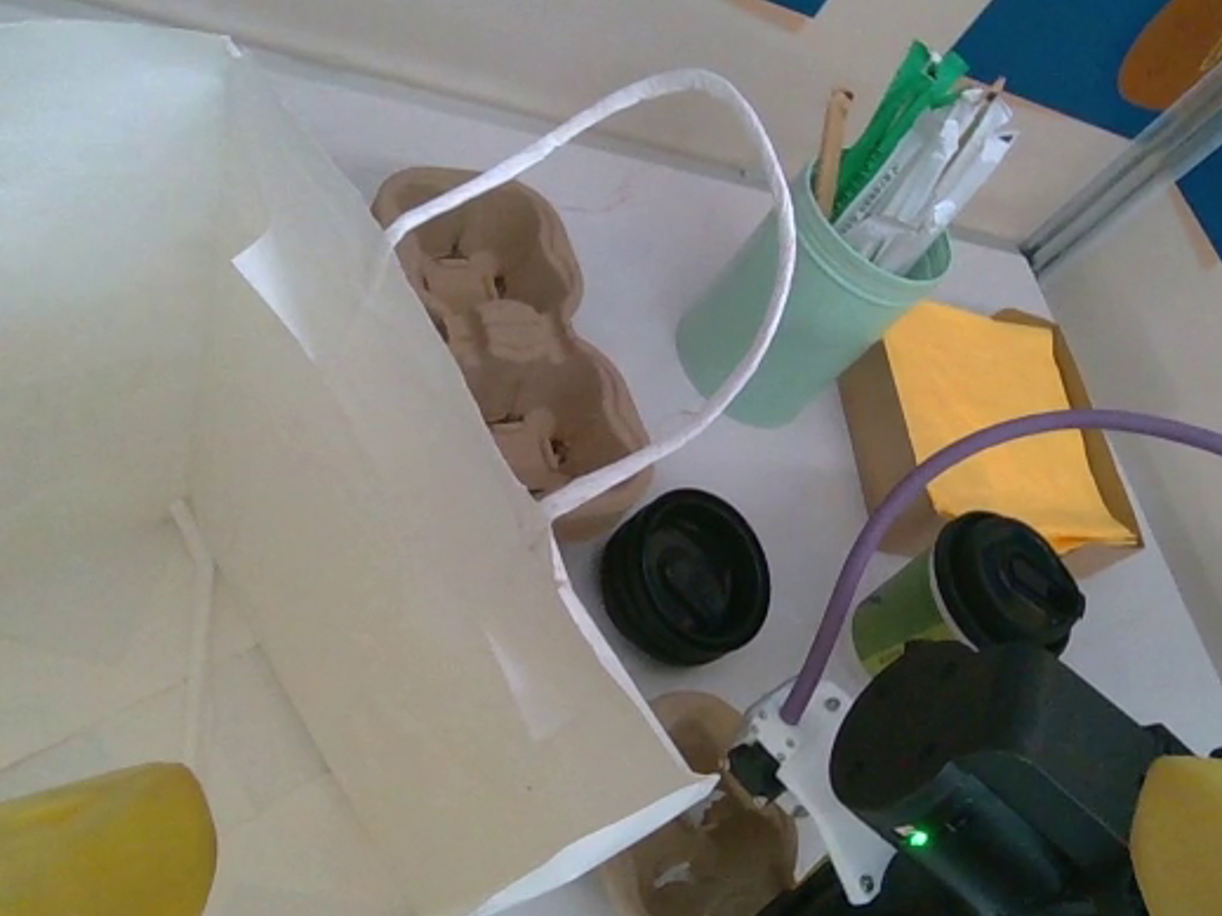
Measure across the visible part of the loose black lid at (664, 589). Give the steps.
True size: about 9.3 cm
Edge pixels: (608, 618), (756, 544)
Size in pixels = sqrt((756 - 608)^2 + (618 - 544)^2) = 165 px
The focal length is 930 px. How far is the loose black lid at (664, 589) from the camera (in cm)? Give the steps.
Depth = focal length * true size / size in pixels = 930 * 9.3 / 165 = 52.4 cm
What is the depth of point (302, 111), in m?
0.581
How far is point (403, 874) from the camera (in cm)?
37.8
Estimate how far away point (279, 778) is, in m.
0.391
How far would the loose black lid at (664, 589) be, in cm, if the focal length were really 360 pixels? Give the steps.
Depth = focal length * true size / size in pixels = 360 * 9.3 / 165 = 20.3 cm
